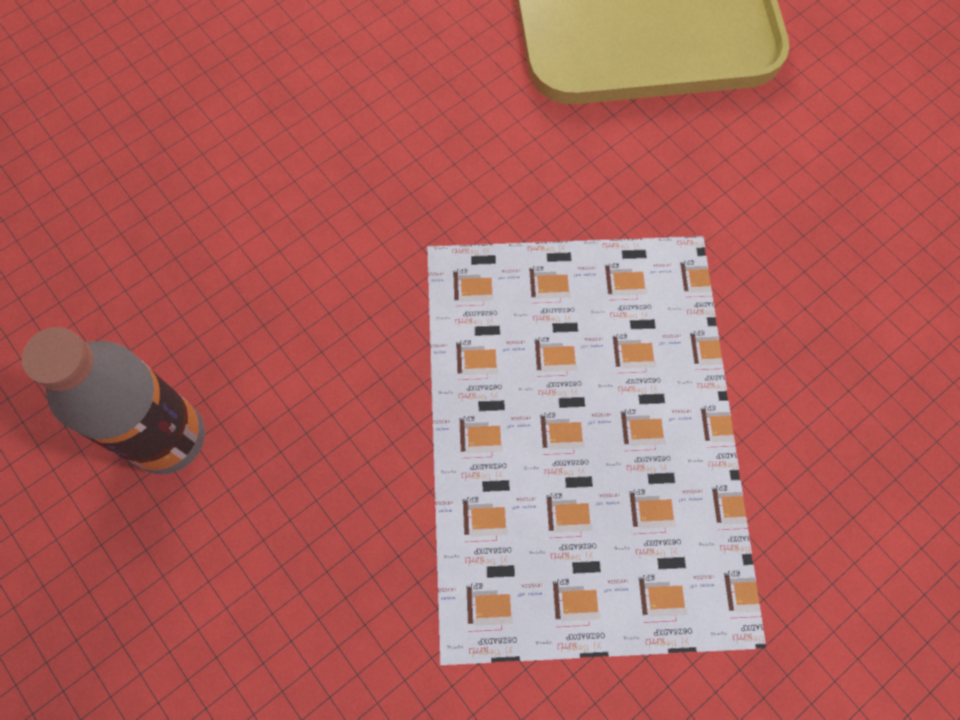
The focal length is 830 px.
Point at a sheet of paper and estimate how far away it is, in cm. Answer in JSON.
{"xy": [584, 454], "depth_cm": 57.9}
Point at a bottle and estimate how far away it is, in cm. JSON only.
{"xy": [114, 400], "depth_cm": 45.2}
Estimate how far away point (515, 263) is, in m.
0.626
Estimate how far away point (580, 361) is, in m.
0.601
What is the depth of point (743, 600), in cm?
54.8
